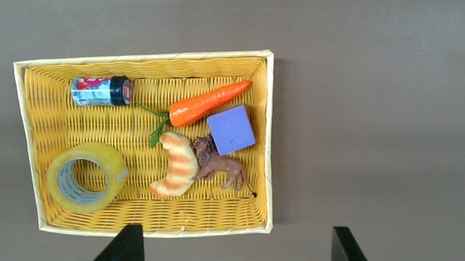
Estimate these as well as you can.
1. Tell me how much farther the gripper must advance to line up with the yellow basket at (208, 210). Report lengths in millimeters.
379 mm
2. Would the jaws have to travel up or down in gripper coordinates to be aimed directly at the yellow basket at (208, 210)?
down
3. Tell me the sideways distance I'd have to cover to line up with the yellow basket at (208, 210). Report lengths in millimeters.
left: 78 mm
